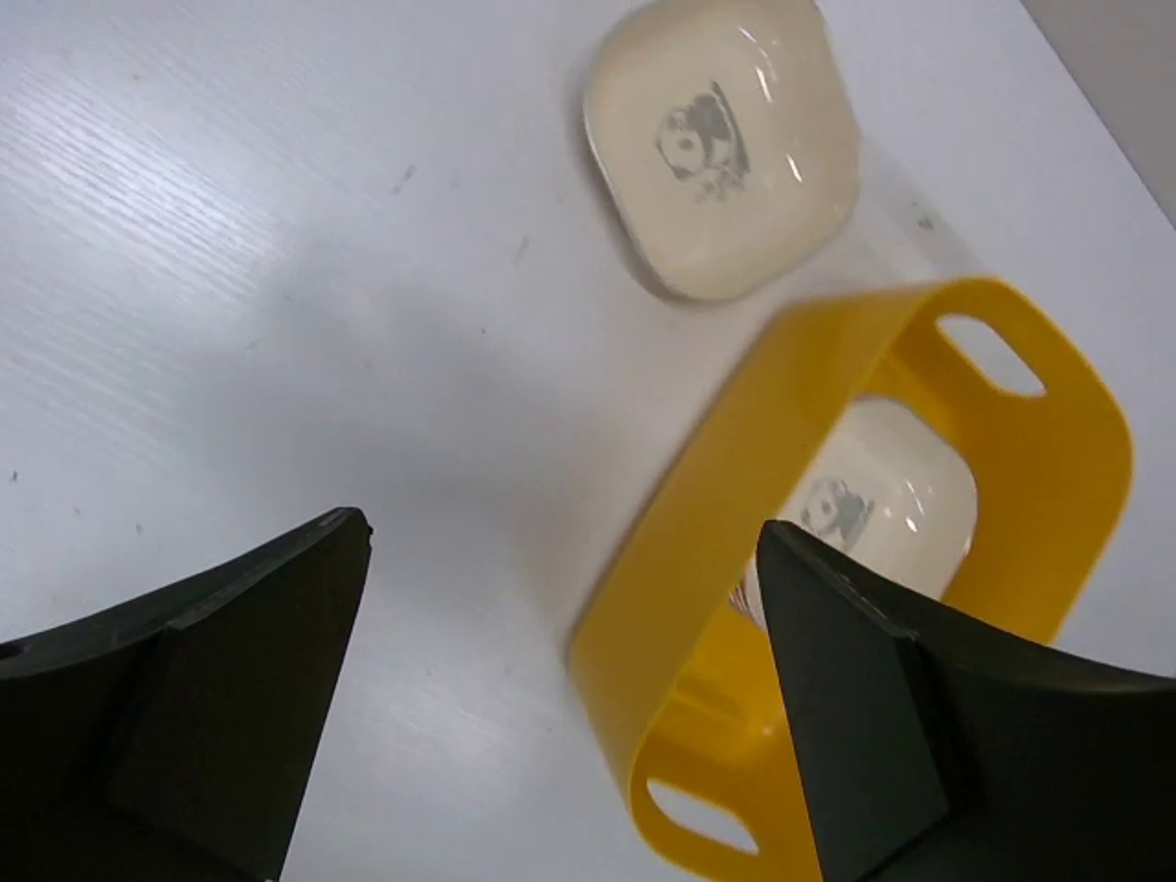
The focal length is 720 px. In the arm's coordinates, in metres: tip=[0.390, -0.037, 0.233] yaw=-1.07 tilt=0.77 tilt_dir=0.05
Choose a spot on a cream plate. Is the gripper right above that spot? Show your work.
Cream plate: pixel (721, 124)
Spot straight below the gripper: (397, 394)
Gap right in the image ~ 0.173 m
Gap up in the image ~ 0.138 m
Image right, in the arm's axes = (cos(yaw), sin(yaw)) = (cos(-1.07), sin(-1.07)) = (0.480, -0.877)
Image up, in the arm's axes = (-sin(yaw), cos(yaw)) = (0.877, 0.480)
Move = gap right * image right + gap up * image up = 0.173 * (0.480, -0.877) + 0.138 * (0.877, 0.480) = (0.204, -0.085) m
Goal = tip + move = (0.390, -0.037) + (0.204, -0.085) = (0.594, -0.122) m
Distance to move = sqrt(0.204**2 + (-0.085)**2) = 0.221 m
Lined up (within 0.02 m)? 0.221 >= 0.02, so no
